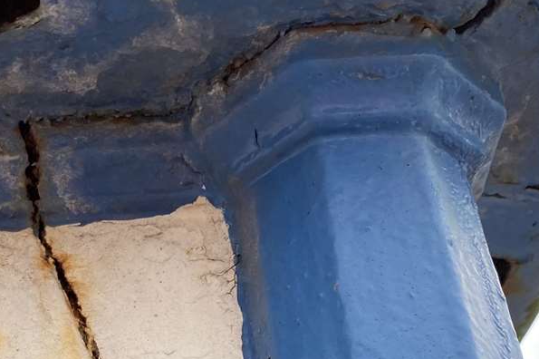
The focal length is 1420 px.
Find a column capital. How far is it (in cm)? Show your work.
Location: (346, 100)
Endpoints: (195, 115), (495, 89)
Size in the image = √((495 − 195)² + (115 − 89)²) = 301 px
True size ≈ 9.8 cm
Distance = focal length × true size / size in the image = 1420 × 9.8 / 301 = 46.2 cm
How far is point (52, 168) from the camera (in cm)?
49.0
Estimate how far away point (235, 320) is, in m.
0.474
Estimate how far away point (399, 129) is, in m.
0.460
